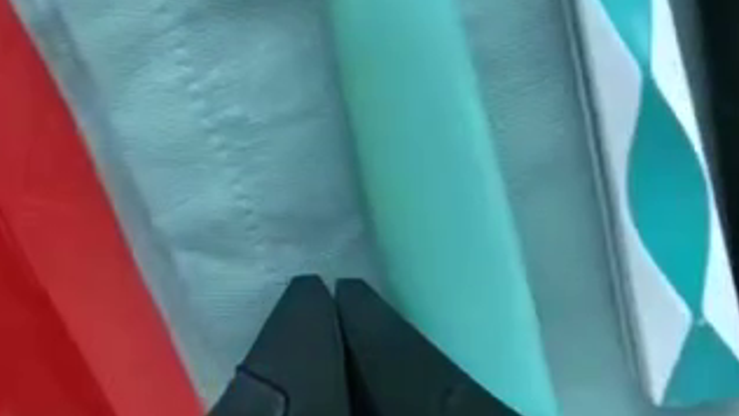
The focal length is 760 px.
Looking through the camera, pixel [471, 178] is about 104 millimetres away.
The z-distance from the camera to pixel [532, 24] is 105 millimetres.
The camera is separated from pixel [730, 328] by 115 millimetres.
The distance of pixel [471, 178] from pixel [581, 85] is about 21 millimetres.
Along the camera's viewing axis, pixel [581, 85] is 108 millimetres out.
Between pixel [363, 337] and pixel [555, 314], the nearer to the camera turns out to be pixel [363, 337].
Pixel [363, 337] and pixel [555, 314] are 43 millimetres apart.
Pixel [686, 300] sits 113 millimetres from the camera.
